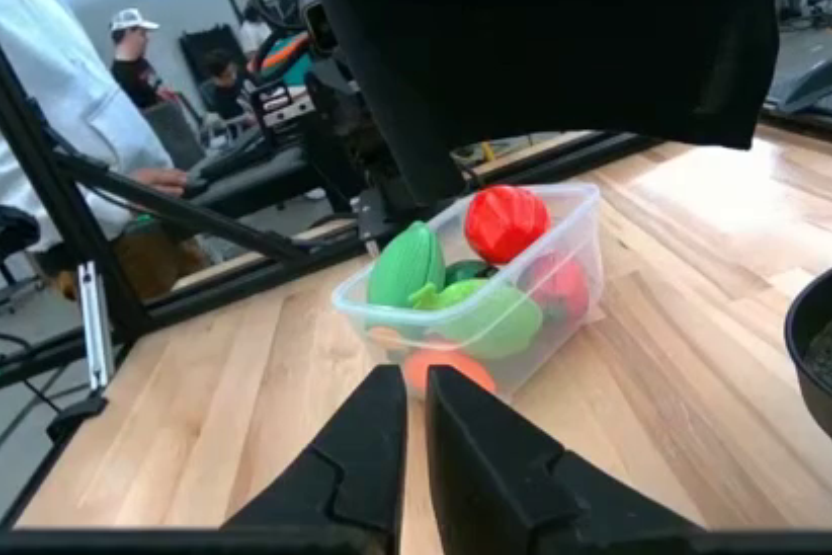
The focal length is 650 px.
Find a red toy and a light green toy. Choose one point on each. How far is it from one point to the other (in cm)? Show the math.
Red toy: pixel (507, 223), depth ≈ 44.2 cm
Light green toy: pixel (496, 331), depth ≈ 37.5 cm
Difference across the image ≈ 7.1 cm
Depth difference = 44.2 - 37.5 = 6.7 cm
Straight-line distance = √(difference across the image² + depth difference²) = √(7.1² + 6.7²) = 9.8 cm
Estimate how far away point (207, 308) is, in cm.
80.3
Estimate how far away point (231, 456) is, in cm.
46.3
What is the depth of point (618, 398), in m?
0.37
